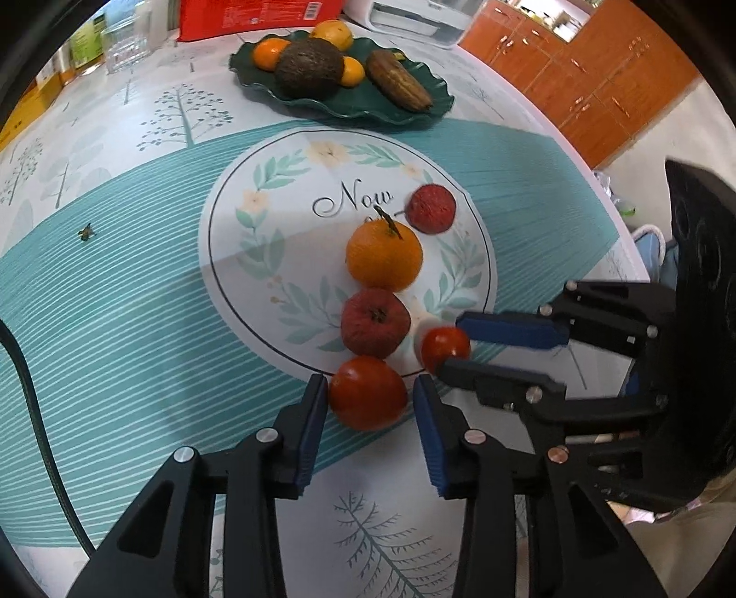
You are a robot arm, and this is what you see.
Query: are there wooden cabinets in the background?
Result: yes, there are reddish-brown wooden cabinets at the top right.
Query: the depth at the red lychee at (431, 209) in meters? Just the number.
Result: 0.163
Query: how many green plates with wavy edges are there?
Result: just one
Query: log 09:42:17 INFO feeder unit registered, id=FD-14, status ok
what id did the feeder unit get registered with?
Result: FD-14
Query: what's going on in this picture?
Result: black gripper fingers are around a round red-orange fruit on a table with a teal and white patterned cover, with more fruit nearby and on a green plate.
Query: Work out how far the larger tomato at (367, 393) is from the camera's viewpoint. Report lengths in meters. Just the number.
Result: 0.112
